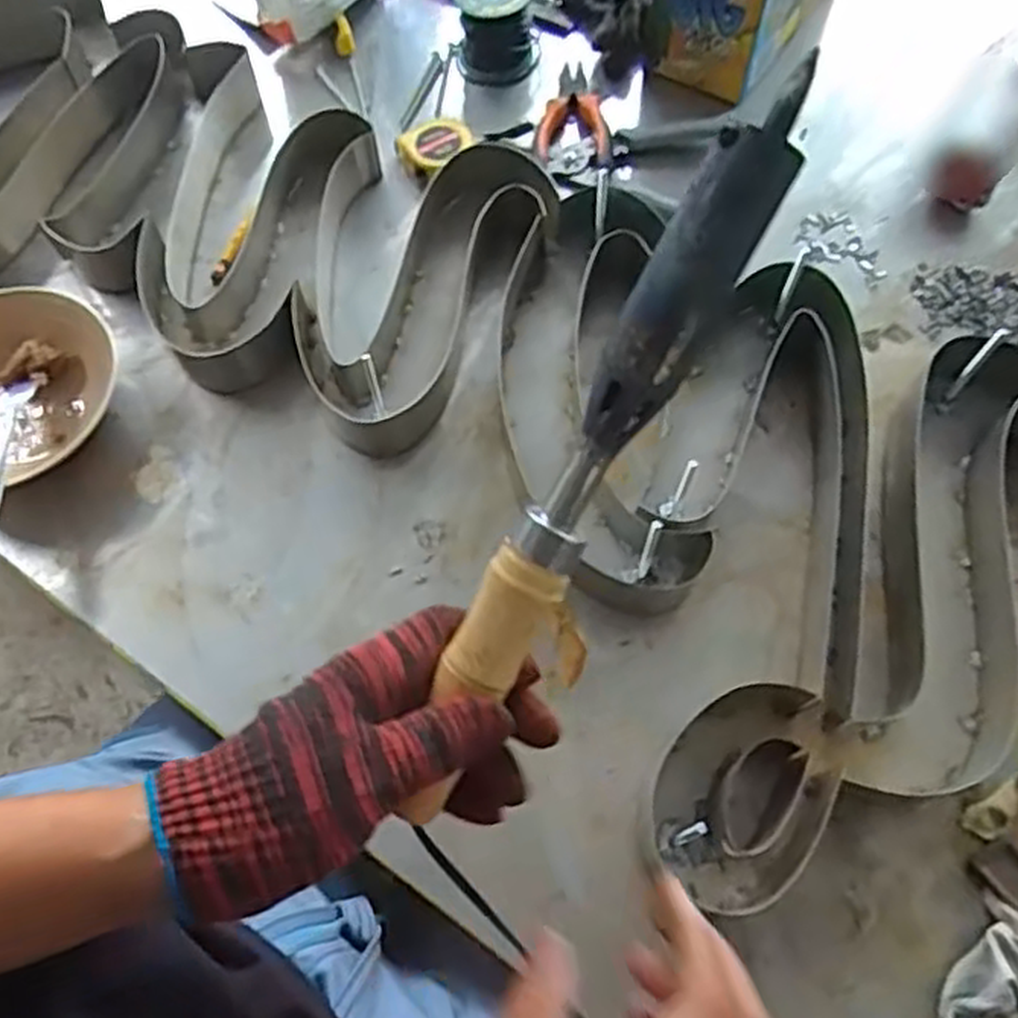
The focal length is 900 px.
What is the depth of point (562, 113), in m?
0.776
